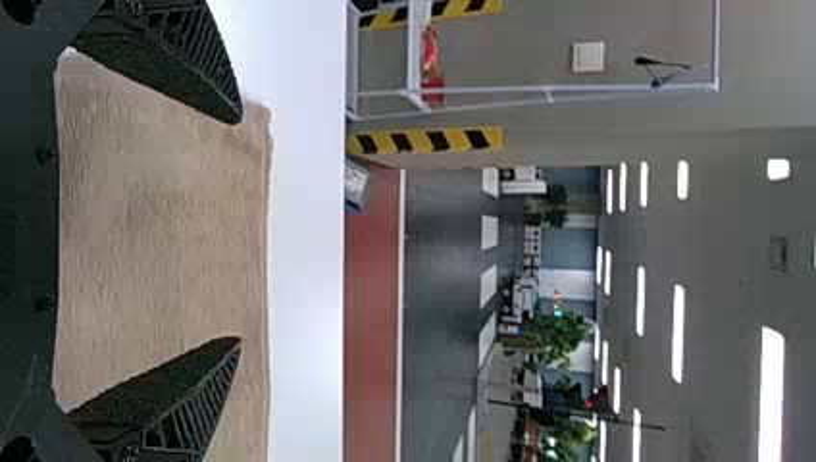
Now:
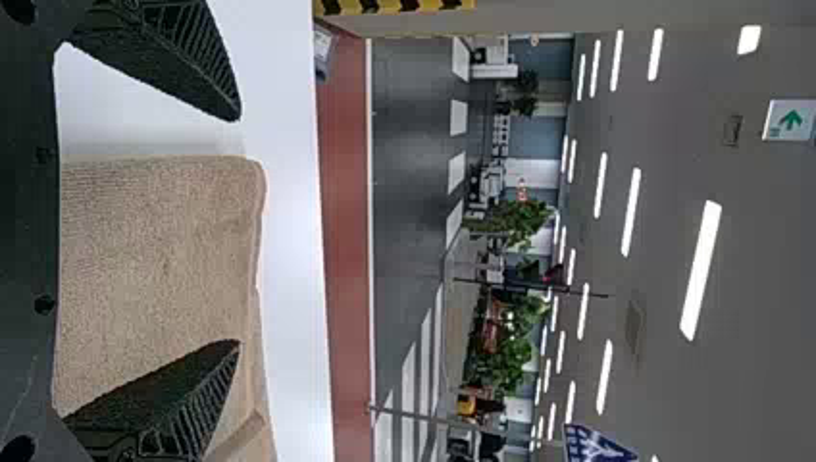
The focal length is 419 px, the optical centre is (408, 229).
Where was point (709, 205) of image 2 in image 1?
[766, 331]
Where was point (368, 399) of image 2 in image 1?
out of view
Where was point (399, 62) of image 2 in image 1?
[431, 185]
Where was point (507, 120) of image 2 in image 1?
[537, 231]
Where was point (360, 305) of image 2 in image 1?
[386, 435]
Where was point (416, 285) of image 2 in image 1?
[447, 410]
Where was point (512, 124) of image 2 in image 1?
[543, 235]
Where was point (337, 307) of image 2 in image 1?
[361, 439]
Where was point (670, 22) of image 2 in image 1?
[695, 156]
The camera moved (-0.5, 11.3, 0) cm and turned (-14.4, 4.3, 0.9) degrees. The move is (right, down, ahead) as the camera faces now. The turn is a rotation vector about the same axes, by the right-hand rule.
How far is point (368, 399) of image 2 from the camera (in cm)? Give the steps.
Match in image 1: out of view, so can't triangulate
Depth by eye: about 365.7 cm
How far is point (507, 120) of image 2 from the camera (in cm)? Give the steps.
Match in image 1: (537, 231)
Lens distortion: small
With the camera's turn undone = (537, 231) rotated by (14.4, -4.3, -0.9) degrees = (506, 123)
Shift in y = 123 - 120 = 3 px, too small to triangulate
Depth by eye: about 1345.5 cm
